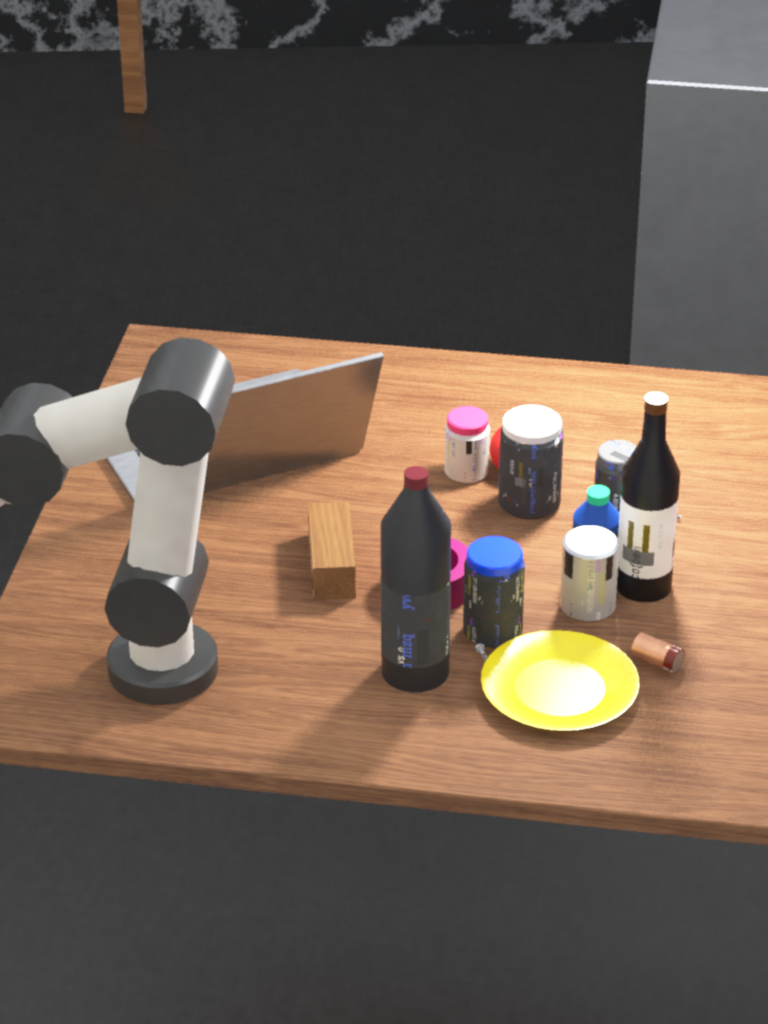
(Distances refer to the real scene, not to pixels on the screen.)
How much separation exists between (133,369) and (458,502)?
0.60 metres

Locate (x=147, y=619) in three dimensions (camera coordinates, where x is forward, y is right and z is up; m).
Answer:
(3.196, -0.295, -0.134)

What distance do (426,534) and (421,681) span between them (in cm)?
22.6

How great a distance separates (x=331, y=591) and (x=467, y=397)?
1.762 ft

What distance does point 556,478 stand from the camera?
3.57 m

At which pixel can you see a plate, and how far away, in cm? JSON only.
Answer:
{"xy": [560, 680], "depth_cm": 329.5}

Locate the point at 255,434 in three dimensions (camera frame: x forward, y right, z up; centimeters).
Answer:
(358.4, -18.0, 10.8)

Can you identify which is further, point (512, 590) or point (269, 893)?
point (269, 893)

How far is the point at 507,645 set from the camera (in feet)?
10.94

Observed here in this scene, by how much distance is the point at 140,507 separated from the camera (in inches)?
123.34

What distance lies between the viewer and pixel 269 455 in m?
3.64

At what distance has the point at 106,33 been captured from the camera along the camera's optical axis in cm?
674.1

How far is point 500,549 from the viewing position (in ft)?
10.87

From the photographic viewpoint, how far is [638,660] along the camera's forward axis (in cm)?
333.5

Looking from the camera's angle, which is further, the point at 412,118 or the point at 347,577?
the point at 412,118

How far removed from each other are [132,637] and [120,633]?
0.02 metres

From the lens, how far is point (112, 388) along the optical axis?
3103mm

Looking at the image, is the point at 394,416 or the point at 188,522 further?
the point at 394,416
